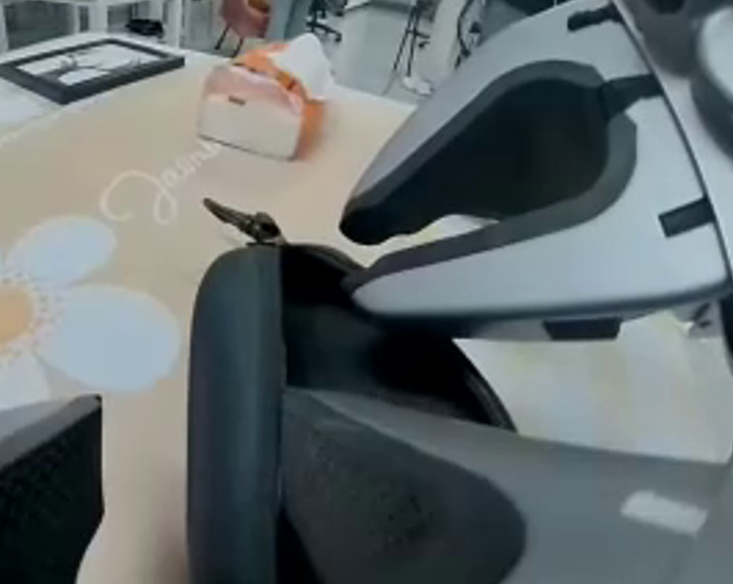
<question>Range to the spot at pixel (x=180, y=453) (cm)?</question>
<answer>Along the camera's viewing axis, the spot at pixel (x=180, y=453) is 15.6 centimeters out.</answer>
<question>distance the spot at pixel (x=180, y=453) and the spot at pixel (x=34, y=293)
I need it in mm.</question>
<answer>The straight-line distance between the spot at pixel (x=180, y=453) and the spot at pixel (x=34, y=293) is 114 millimeters.</answer>
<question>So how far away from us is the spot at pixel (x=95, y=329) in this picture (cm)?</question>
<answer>The spot at pixel (x=95, y=329) appears at a camera distance of 17.3 centimeters.</answer>
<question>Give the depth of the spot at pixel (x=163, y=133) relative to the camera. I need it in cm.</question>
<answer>The estimated depth of the spot at pixel (x=163, y=133) from the camera is 31.4 centimeters.</answer>
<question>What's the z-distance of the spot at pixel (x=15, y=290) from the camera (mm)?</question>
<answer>The spot at pixel (x=15, y=290) is at a depth of 164 millimeters.</answer>
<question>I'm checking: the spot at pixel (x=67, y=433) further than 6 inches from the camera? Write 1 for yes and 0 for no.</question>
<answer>0</answer>
